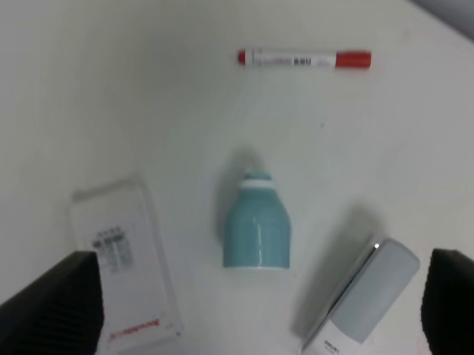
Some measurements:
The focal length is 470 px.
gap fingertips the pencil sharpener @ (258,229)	265 millimeters
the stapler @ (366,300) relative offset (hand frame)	93 millimeters to the right, 178 millimeters down, 225 millimeters forward
